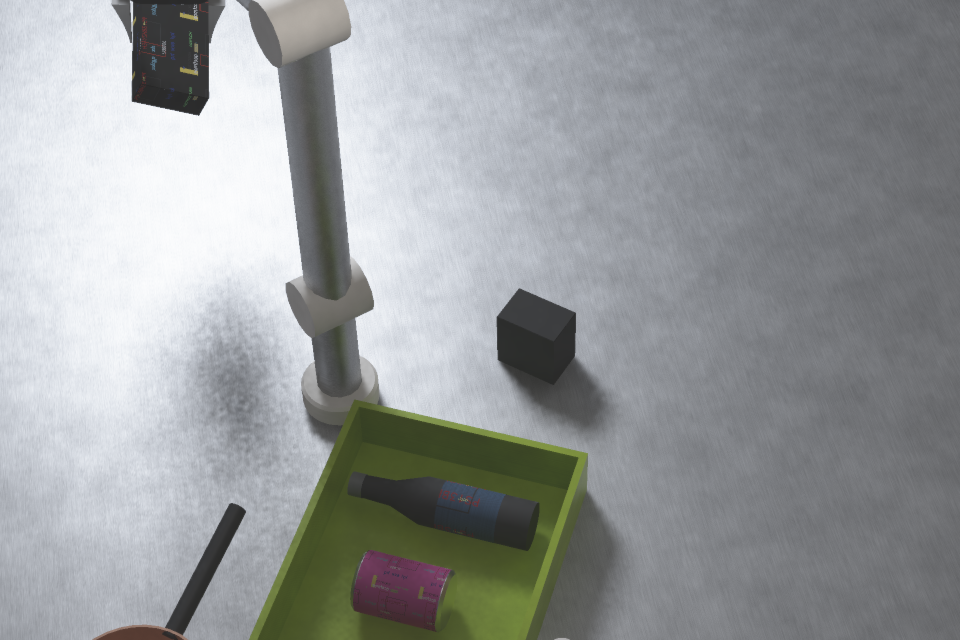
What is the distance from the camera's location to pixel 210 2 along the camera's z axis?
2.499 metres

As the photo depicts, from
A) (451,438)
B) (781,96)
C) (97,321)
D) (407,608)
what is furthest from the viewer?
(781,96)

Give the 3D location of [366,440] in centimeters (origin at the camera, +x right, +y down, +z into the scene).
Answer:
(-14.3, 15.2, 252.3)

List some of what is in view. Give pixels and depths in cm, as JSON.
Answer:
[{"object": "bottle", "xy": [454, 507], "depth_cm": 239.1}, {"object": "can", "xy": [403, 590], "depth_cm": 230.0}]

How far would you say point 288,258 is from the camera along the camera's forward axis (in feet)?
8.988

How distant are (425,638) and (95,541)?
43.1cm

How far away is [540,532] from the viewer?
243.2 cm

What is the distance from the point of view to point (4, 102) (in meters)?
2.955

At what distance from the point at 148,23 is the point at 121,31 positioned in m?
0.517

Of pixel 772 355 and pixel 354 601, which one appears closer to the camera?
pixel 354 601

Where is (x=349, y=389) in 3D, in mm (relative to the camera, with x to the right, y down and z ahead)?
(-165, 88, 2528)

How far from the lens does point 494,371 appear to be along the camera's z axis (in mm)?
2602

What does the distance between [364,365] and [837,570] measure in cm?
64.9

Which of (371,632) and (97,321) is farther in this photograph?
(97,321)

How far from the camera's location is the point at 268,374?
2606mm

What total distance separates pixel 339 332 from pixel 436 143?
1.727 ft

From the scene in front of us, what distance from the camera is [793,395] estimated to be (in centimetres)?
256.6

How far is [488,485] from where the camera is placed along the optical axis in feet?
8.135
